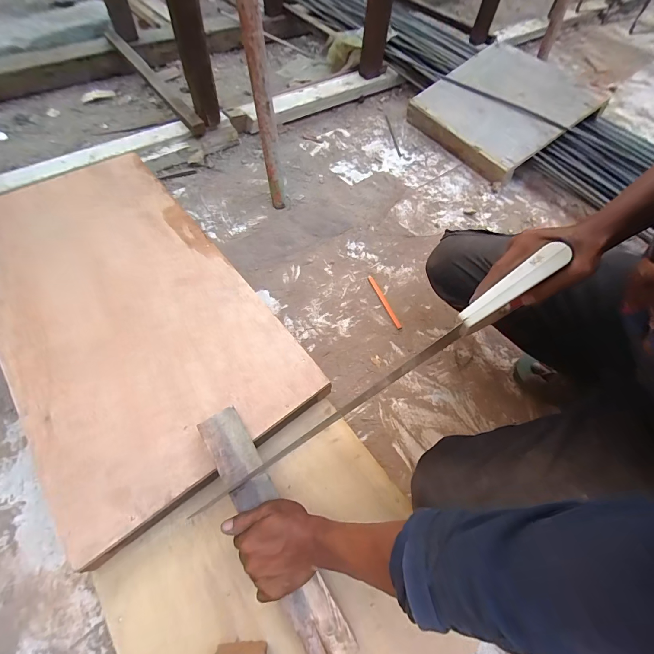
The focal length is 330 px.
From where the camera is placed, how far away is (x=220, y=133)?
3.392 ft

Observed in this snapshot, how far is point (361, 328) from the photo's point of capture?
0.72 meters

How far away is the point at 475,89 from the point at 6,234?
137.9cm

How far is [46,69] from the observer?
1232mm

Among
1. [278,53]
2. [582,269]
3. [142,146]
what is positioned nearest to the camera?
[582,269]

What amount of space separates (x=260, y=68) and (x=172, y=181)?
451 mm

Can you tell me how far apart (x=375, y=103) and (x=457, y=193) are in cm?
58.4

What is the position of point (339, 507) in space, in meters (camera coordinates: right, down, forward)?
(0.019, 0.273, 0.495)

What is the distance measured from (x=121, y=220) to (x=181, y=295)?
10.15 inches

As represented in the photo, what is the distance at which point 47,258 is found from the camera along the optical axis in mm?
644

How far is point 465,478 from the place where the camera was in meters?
0.37

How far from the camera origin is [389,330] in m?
0.72

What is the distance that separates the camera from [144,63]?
124.6 centimetres

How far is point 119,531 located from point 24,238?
61.3 cm

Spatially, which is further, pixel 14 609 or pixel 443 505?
pixel 14 609

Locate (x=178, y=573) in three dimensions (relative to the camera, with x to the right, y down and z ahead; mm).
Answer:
(-201, 333, 441)

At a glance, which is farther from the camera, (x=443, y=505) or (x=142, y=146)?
(x=142, y=146)

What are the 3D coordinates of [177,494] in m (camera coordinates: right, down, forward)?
(-0.202, 0.227, 0.440)

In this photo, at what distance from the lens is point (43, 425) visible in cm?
48.1

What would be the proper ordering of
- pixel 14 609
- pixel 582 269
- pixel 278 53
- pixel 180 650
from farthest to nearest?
pixel 278 53
pixel 14 609
pixel 180 650
pixel 582 269

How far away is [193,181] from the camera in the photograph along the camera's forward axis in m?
0.96

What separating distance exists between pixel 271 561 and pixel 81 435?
0.33 metres

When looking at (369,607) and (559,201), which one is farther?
(559,201)
